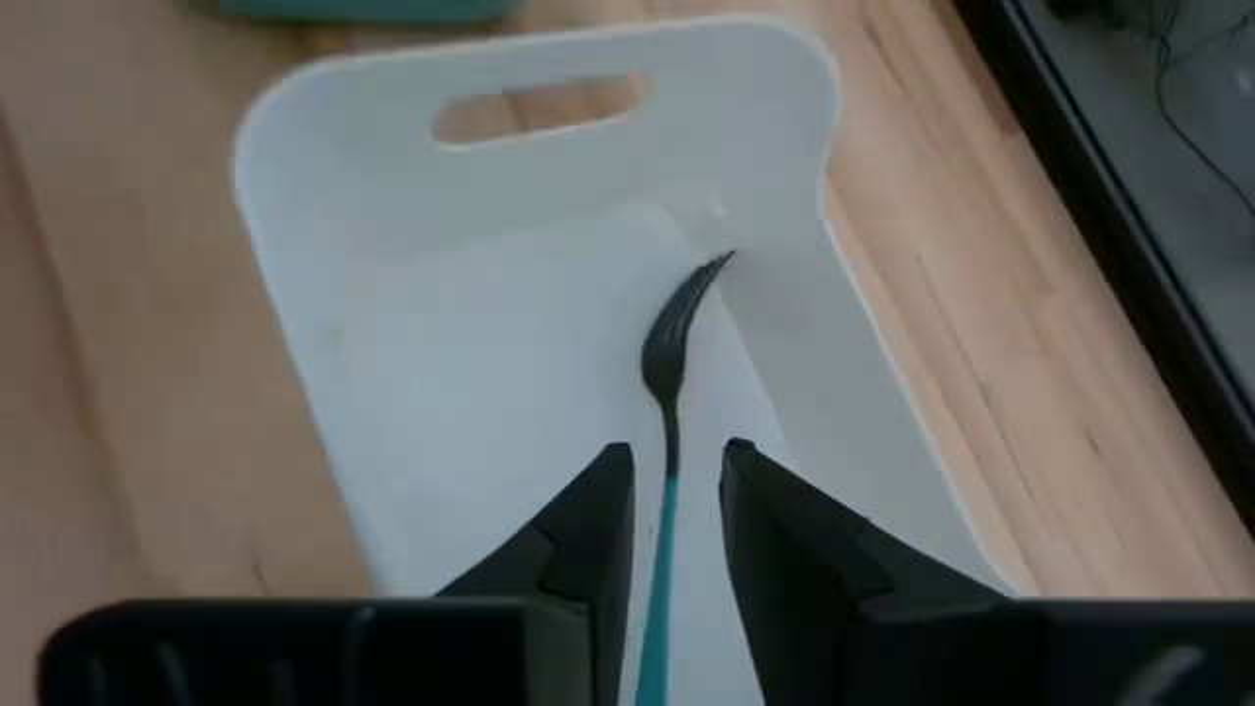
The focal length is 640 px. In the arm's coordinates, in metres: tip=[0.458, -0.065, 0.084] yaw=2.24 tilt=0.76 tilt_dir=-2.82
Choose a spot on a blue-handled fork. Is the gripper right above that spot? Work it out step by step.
Blue-handled fork: pixel (667, 373)
Going straight down, the gripper lands at: (567, 515)
Offset right in the image ~ 0.030 m
Offset up in the image ~ 0.045 m
Image right, in the arm's axes = (cos(yaw), sin(yaw)) = (cos(2.24), sin(2.24)) = (-0.620, 0.784)
Image up, in the arm's axes = (-sin(yaw), cos(yaw)) = (-0.784, -0.620)
Move = offset right * image right + offset up * image up = 0.030 * (-0.620, 0.784) + 0.045 * (-0.784, -0.620) = (-0.054, -0.004) m
New position = tip + move = (0.458, -0.065) + (-0.054, -0.004) = (0.404, -0.069) m
Distance to move = sqrt((-0.054)**2 + (-0.004)**2) = 0.054 m
Lined up (within 0.02 m)? 0.054 >= 0.02, so no
